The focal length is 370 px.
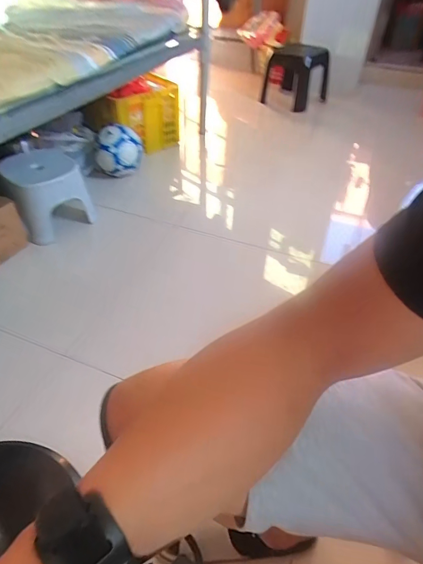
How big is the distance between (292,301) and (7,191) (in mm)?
1086

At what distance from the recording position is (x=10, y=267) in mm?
1172

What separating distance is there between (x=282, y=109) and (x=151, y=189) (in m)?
0.991

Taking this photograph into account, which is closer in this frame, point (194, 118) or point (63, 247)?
point (63, 247)

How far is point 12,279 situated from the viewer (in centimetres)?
118.3

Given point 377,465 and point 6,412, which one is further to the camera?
point 6,412

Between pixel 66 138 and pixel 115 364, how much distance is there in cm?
89.6

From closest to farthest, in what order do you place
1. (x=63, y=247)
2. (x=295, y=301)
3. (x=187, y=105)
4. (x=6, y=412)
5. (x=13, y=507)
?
(x=295, y=301) < (x=13, y=507) < (x=6, y=412) < (x=63, y=247) < (x=187, y=105)

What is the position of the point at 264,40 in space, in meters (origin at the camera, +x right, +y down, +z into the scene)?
(0.316, -1.435, 2.197)

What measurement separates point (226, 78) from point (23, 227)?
155.0 centimetres

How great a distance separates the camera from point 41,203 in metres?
1.137

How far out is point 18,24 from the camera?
1244 millimetres

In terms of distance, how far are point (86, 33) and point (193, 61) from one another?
1.106 meters

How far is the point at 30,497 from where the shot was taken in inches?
26.06

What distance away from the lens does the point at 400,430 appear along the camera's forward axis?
33.9 centimetres

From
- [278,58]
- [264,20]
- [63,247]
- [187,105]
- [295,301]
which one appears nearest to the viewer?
[295,301]

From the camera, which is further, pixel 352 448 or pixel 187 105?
pixel 187 105

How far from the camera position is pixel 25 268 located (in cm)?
121.8

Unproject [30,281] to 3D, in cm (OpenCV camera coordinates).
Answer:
(-60.6, -0.1, 124.9)

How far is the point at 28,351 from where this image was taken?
3.090 ft

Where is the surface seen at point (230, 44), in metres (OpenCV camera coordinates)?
(0.123, -1.509, 2.351)

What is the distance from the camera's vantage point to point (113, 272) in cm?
144.6

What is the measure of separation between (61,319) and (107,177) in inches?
22.67
